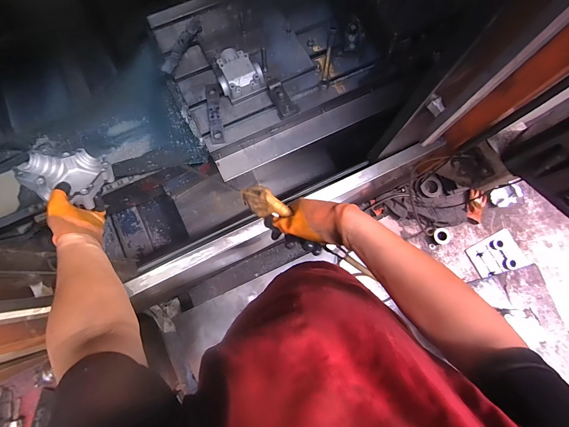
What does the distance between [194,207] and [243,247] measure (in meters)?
0.430

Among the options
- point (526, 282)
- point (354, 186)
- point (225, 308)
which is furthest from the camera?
point (225, 308)

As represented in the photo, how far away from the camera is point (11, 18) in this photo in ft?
4.436

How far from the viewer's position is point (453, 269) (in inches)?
60.80

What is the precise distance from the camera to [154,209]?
4.583 ft

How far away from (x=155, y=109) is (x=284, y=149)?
0.513 m

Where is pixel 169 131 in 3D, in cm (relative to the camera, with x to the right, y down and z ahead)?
(-41.8, -29.6, 107.5)

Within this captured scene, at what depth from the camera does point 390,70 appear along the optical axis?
3.156 ft

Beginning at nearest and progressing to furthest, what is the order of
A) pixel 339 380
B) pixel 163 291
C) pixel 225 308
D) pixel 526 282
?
pixel 339 380 < pixel 526 282 < pixel 225 308 < pixel 163 291

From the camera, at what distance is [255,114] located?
96.7 centimetres

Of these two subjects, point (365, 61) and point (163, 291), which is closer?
point (365, 61)

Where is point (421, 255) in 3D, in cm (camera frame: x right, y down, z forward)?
(18.1, 5.6, 39.3)

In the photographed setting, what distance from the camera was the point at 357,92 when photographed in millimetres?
1052

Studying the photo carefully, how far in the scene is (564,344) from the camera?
1.083 m

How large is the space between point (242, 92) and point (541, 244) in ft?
5.577

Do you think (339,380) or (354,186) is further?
(354,186)

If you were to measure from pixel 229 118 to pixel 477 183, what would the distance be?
2.851 feet

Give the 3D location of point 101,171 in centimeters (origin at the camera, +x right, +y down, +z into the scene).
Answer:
(-38.0, -8.8, 61.4)

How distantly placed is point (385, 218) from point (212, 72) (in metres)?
1.101

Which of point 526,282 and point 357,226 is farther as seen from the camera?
point 526,282

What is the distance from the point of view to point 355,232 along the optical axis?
1.397ft

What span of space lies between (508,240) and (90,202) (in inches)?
71.70

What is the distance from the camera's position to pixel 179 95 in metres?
0.991
